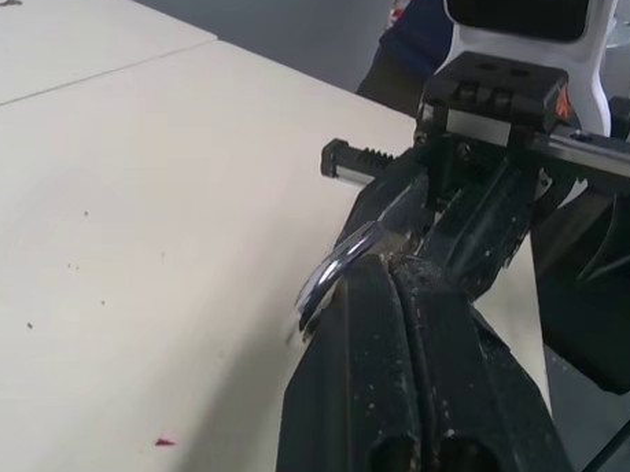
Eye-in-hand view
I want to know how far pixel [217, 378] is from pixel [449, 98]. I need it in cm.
Around 13.8 centimeters
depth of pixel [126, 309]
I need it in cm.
Around 22.7 centimeters
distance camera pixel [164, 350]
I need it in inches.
Around 8.5 inches
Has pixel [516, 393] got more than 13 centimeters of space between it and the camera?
No
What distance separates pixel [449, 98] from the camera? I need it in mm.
Around 149 millimeters
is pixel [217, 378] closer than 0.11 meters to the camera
No
